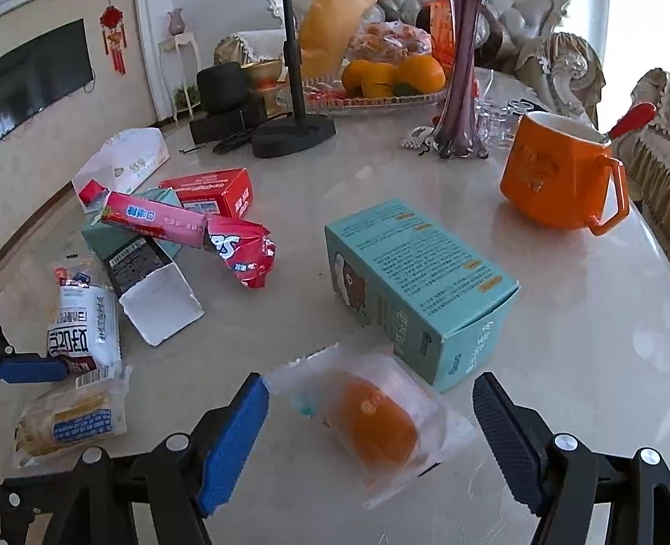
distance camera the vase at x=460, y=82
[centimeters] around 28.5 cm
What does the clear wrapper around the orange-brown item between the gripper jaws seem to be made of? It seems to be made of thin, see-through plastic.
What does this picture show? Robot grippers with blue and black jaws reach over a glossy table scattered with packaged snacks, small boxes, fruit and an orange mug.
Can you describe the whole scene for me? A shiny, light-coloured table in a living room holds wrapped snacks, a teal box, a red box and an orange mug, with a basket of oranges farther back. Black gripper jaws, some with blue pads, come in from the bottom and left edges. Behind the table are ornate tufted seats, a wall-mounted TV and a red hanging decoration.
